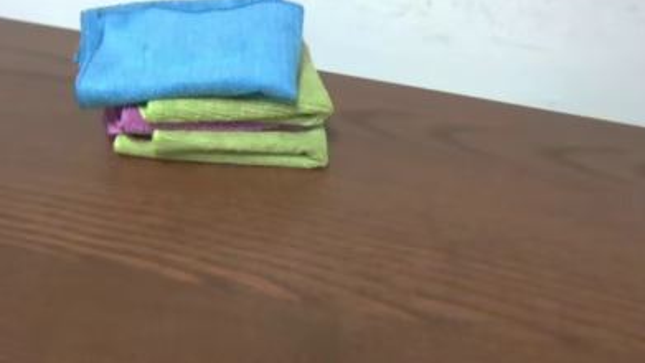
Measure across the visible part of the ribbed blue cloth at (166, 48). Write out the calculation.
Real size ≈ 17.0 cm
Edge pixels: (78, 51), (301, 45)
Apparent size = sqrt((301 - 78)^2 + (51 - 45)^2) = 223 px
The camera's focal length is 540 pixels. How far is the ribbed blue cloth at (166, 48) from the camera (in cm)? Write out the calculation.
Distance from the camera = focal length * real size / apparent size = 540 * 17.0 / 223 = 41.2 cm
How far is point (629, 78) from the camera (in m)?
0.599
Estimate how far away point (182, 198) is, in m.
0.387
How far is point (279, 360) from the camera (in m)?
0.289
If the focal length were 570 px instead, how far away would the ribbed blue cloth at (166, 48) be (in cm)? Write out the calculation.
Distance from the camera = focal length * real size / apparent size = 570 * 17.0 / 223 = 43.5 cm
